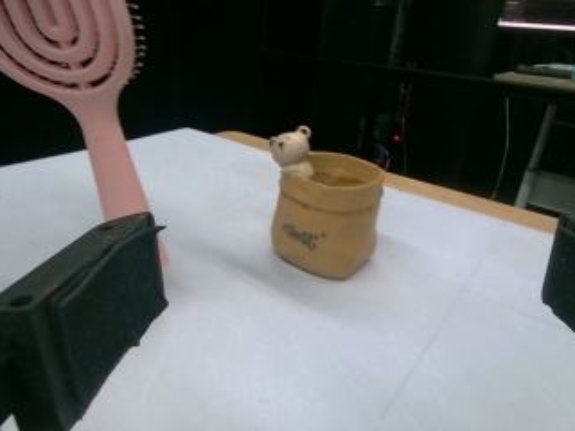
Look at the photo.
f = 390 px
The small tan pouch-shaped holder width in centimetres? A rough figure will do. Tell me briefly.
Width-wise, the small tan pouch-shaped holder comes in at 7 cm.
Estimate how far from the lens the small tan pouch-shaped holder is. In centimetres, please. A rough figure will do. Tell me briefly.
The z-distance from the camera to the small tan pouch-shaped holder is 27 cm.
